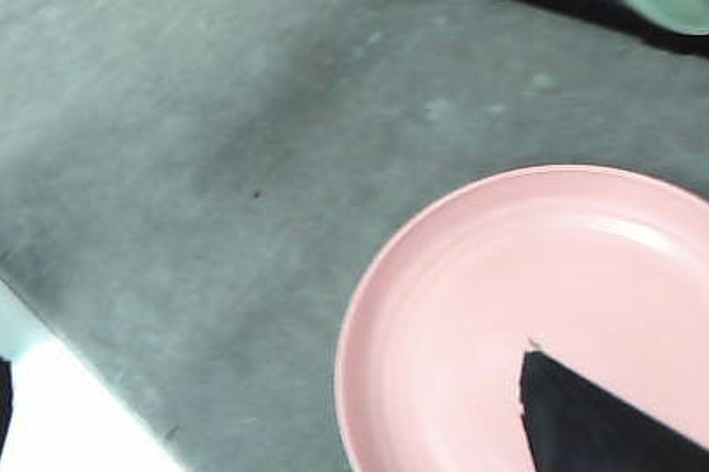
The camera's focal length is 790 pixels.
Operator: Question for the scene: gripper goes 400 mm ahead in its facing direction — is the pink plate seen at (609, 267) still beyond it? Write 1 for yes and 0 for no.
Robot: 0
Operator: Relative to the gripper, how far over to the left or right is the pink plate (millimetres)? Number only. Positive means right.
Robot: 165
